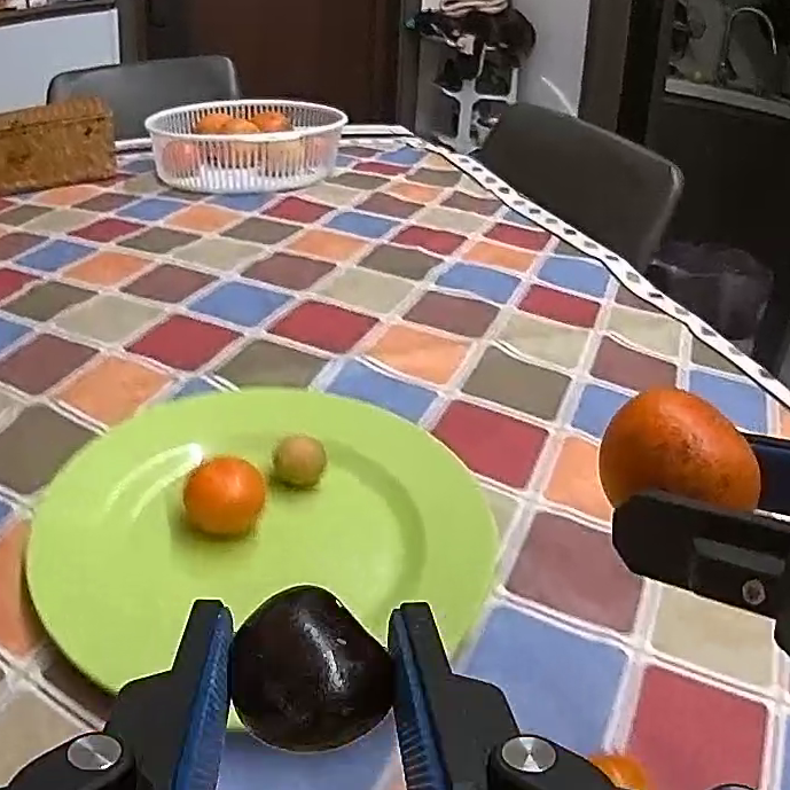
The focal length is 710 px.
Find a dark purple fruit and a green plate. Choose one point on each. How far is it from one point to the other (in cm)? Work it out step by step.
Dark purple fruit: at (307, 675), depth ≈ 10.5 cm
Green plate: at (397, 525), depth ≈ 34.3 cm
Gap in the image plane ≈ 4.3 cm
Depth gap = 34.3 − 10.5 = 23.8 cm
Total distance = √(gap in the image plane² + depth gap²) = √(4.3² + 23.8²) = 24.2 cm
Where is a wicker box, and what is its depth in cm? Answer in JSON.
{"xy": [33, 148], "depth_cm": 80.6}
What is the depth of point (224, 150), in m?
0.74
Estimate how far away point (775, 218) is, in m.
2.10
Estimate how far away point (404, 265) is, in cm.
61.9
